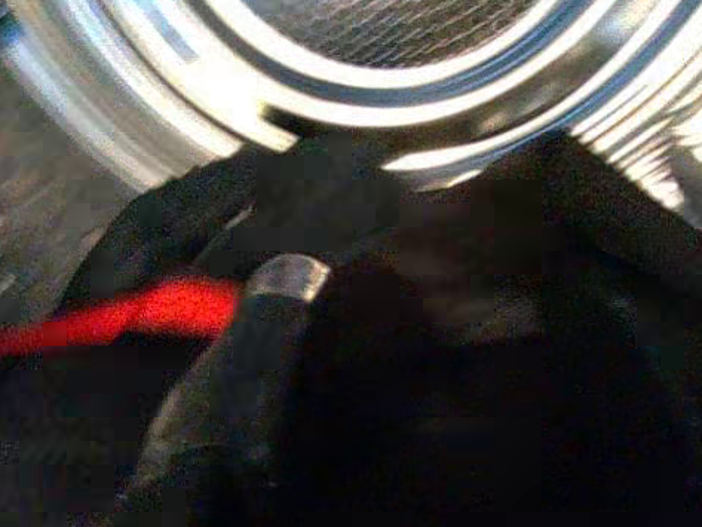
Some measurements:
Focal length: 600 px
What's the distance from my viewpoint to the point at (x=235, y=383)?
about 63 mm
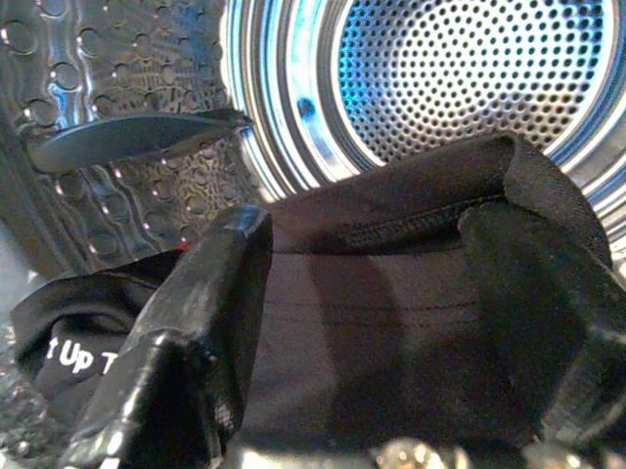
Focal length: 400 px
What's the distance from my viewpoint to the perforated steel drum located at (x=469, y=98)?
about 506 mm
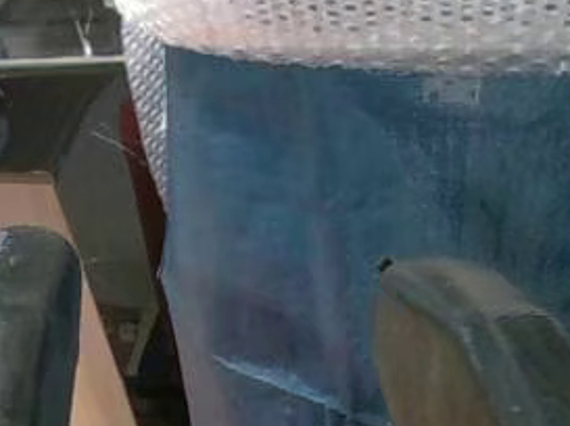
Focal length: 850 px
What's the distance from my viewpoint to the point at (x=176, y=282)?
about 503 mm
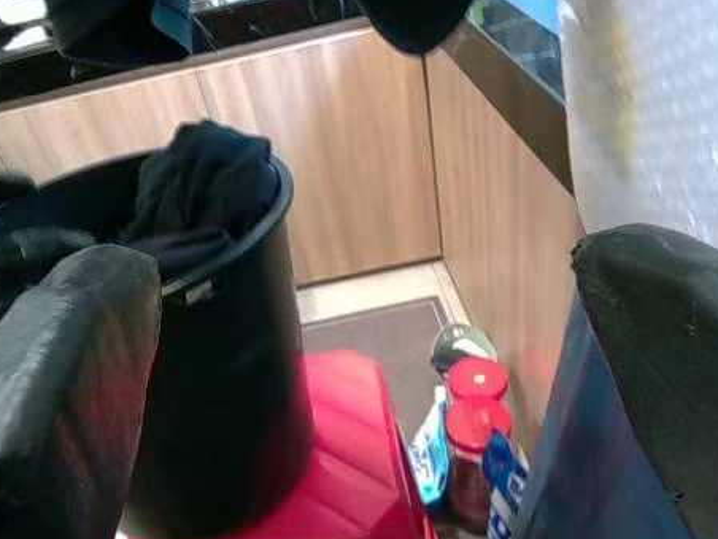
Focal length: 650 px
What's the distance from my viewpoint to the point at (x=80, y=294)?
about 72 mm
